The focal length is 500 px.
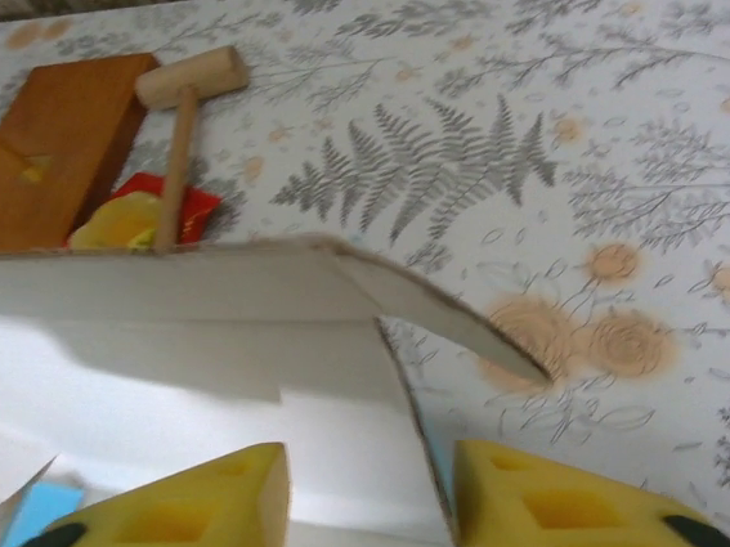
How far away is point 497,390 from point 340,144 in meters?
0.172

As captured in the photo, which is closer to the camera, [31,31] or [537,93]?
[537,93]

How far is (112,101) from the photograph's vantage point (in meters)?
0.356

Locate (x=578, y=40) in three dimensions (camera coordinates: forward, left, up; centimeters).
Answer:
(29.3, -12.6, 13.7)

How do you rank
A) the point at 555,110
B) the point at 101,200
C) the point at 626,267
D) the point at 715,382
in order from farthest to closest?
the point at 101,200
the point at 555,110
the point at 626,267
the point at 715,382

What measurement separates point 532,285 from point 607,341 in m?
0.040

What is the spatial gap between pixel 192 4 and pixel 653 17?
0.349 m

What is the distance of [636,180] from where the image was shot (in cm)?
24.4

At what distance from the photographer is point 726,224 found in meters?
0.222

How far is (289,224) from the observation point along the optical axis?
287mm

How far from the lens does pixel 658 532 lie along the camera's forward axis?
0.197 ft

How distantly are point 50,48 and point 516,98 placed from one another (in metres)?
0.420

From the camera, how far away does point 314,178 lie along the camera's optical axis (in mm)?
298

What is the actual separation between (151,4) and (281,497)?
50.9 cm

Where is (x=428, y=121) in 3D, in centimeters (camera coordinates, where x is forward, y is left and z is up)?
(29.5, -3.7, 8.9)

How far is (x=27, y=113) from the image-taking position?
378 millimetres

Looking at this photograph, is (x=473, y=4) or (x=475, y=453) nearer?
(x=475, y=453)

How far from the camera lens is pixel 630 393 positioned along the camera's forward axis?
0.202 metres

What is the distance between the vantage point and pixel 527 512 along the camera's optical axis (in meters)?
0.065

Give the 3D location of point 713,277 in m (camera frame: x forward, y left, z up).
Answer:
(0.214, -0.150, -0.002)

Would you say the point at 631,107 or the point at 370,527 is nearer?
the point at 370,527

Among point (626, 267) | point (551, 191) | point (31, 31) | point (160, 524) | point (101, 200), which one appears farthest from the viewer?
point (31, 31)

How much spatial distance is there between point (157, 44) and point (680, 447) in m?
0.443
